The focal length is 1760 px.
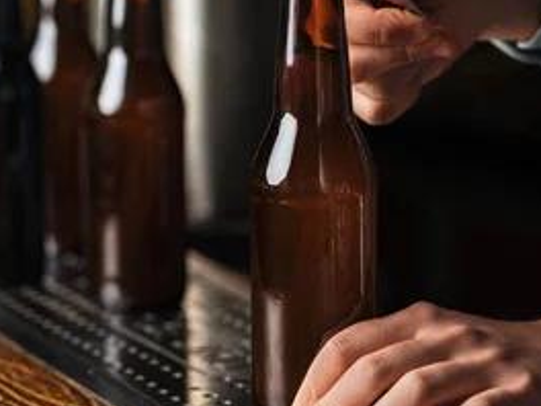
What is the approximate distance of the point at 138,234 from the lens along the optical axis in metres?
1.27

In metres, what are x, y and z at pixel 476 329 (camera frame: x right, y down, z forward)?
(0.11, 0.07, 0.93)

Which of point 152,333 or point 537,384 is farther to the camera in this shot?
point 152,333

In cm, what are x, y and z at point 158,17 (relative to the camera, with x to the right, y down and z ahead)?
(-8, -13, 125)

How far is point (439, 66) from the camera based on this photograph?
1.20 m

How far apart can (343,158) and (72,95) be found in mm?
546

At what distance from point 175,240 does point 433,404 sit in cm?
41

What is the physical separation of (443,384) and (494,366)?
3 centimetres

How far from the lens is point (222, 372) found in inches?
43.6

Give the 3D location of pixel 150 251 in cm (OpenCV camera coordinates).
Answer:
(-9, 3, 127)

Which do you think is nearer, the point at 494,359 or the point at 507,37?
the point at 494,359

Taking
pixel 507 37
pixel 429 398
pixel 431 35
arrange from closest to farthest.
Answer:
1. pixel 429 398
2. pixel 431 35
3. pixel 507 37

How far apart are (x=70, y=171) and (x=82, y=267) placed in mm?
80

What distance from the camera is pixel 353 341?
0.92 m

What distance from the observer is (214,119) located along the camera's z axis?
1.75 metres

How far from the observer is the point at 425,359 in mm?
915

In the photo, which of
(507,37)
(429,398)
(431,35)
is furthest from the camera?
(507,37)

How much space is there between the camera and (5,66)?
137 cm

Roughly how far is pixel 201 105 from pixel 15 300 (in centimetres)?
47

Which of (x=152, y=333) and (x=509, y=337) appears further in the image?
(x=152, y=333)

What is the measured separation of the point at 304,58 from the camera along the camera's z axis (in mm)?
934

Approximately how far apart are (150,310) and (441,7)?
1.01 ft

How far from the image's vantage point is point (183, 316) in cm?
127
